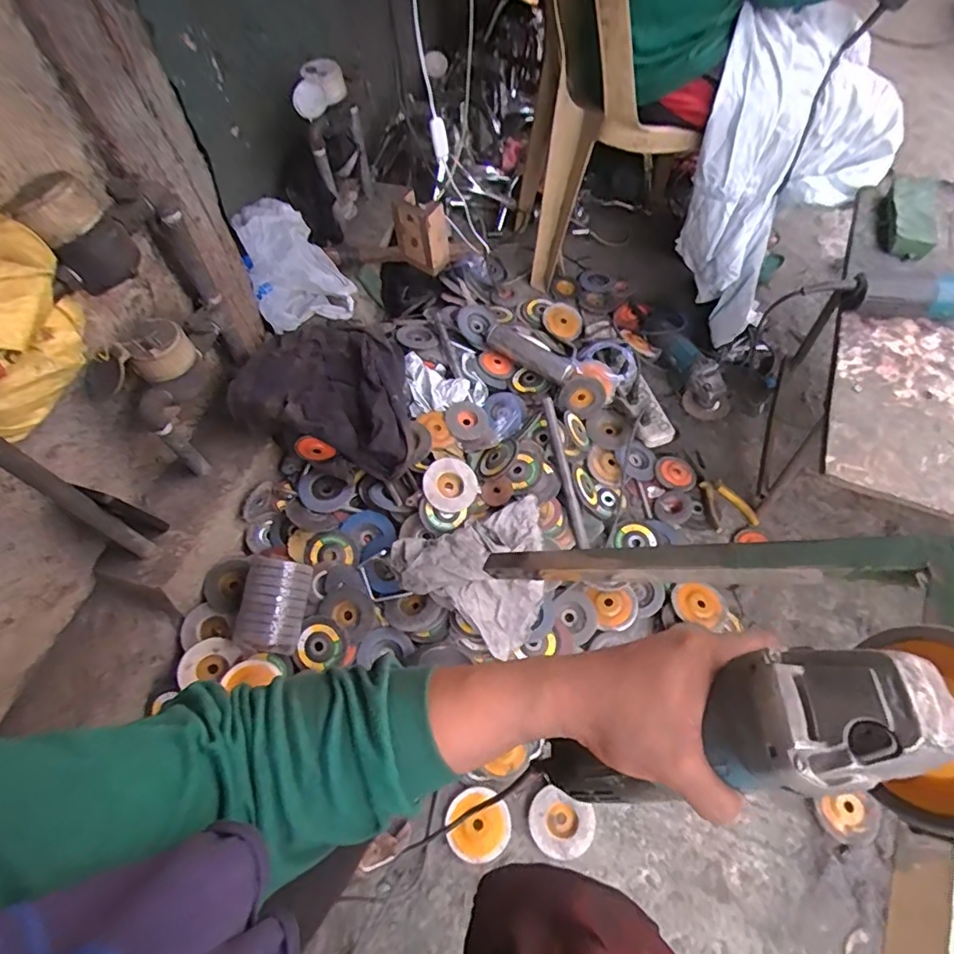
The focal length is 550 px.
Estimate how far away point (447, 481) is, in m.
0.974
